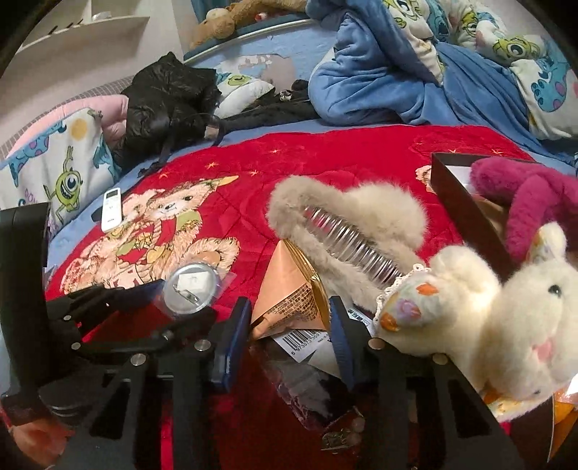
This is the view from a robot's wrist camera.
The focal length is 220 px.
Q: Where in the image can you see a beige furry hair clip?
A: x=346, y=220
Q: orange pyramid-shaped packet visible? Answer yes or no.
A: Yes.
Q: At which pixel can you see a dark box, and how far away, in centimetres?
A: x=451, y=180, 16 cm
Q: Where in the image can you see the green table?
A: No green table in view.
